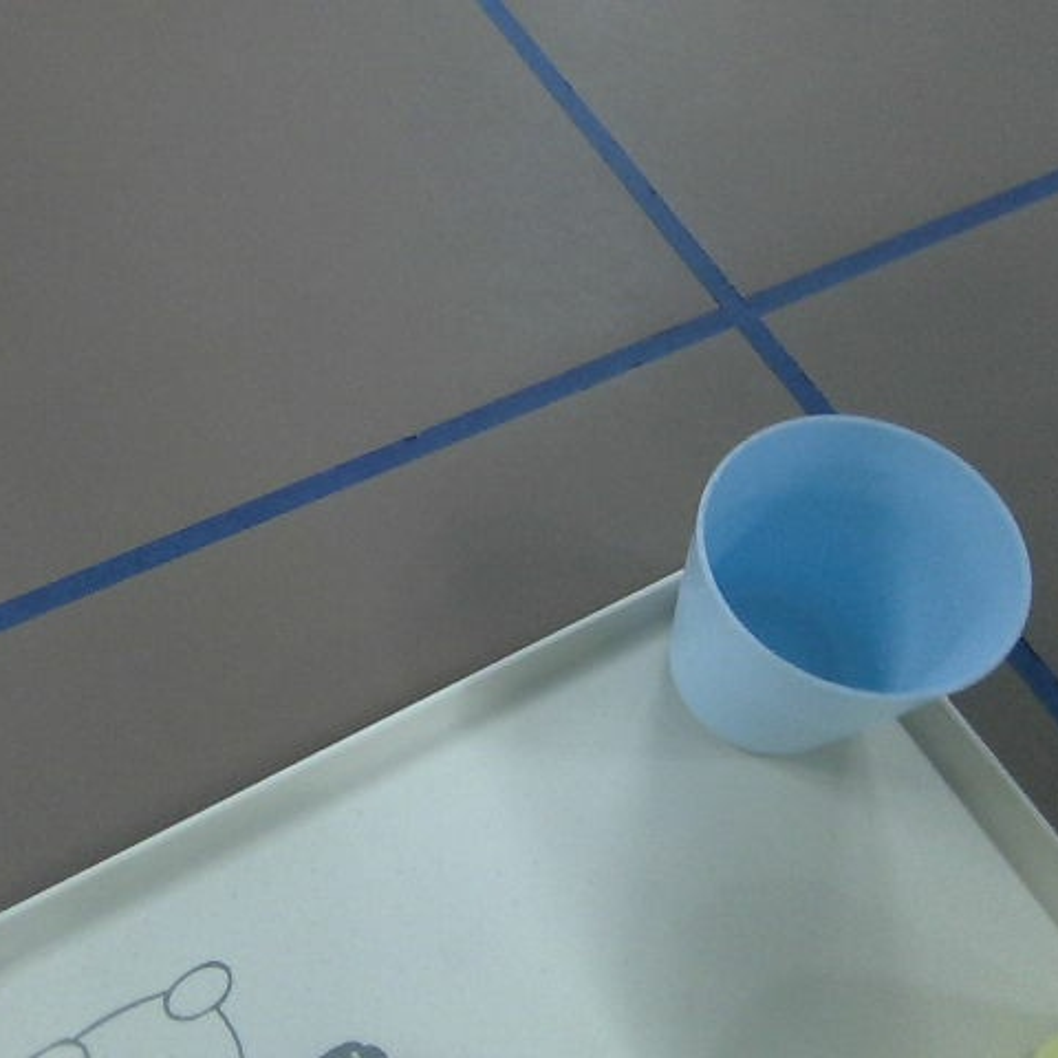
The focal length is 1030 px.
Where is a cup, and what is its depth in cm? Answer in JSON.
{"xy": [856, 585], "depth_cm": 29.1}
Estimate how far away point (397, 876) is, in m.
0.286
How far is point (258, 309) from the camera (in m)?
0.378
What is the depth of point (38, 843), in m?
0.294
